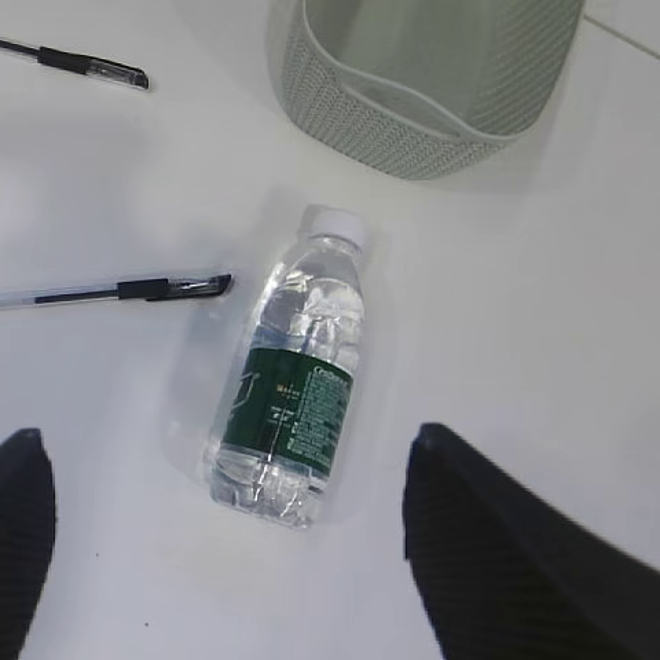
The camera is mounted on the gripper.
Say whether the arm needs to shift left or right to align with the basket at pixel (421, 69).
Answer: For the basket at pixel (421, 69), it's right.
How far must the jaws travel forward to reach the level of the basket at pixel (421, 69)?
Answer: That'd be 40.0 centimetres.
